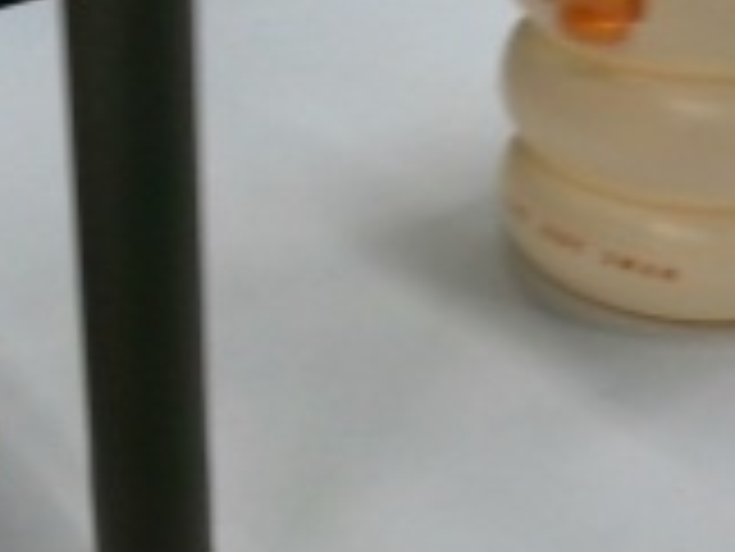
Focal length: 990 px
The spot at pixel (719, 134) has a depth from the camera of 0.225 meters.
The camera depth at the spot at pixel (490, 116) is 0.374 meters.
Looking through the camera, the spot at pixel (349, 98) is about 0.396 meters away.
Along the optical axis, the spot at pixel (276, 212) is offset behind the spot at pixel (595, 399) by 0.084 meters.
The spot at pixel (659, 125) appears at a camera distance of 0.227 meters.
The spot at pixel (550, 417) lies at roughly 0.231 meters from the camera.
A string stretched from the spot at pixel (490, 116) to the spot at pixel (719, 134) would measure 0.156 meters.
